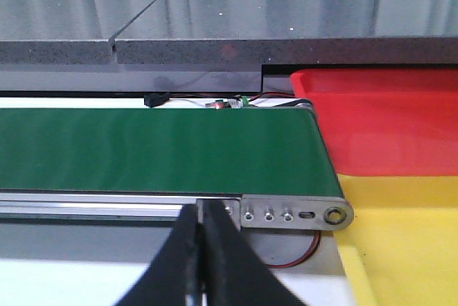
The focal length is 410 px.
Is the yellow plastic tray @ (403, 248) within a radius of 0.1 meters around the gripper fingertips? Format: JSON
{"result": false}
